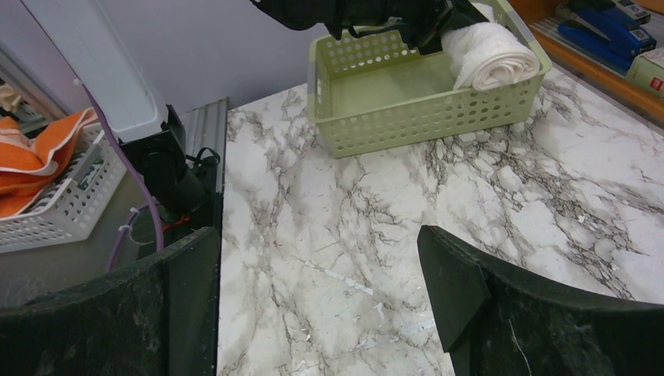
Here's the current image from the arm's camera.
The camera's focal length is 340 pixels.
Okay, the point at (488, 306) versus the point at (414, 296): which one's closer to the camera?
The point at (488, 306) is closest.
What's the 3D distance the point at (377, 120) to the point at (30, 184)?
The distance is about 22in.
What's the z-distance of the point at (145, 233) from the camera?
About 20in.
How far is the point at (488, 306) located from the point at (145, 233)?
About 21in apart.
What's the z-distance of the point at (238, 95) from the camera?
It's about 28in away.
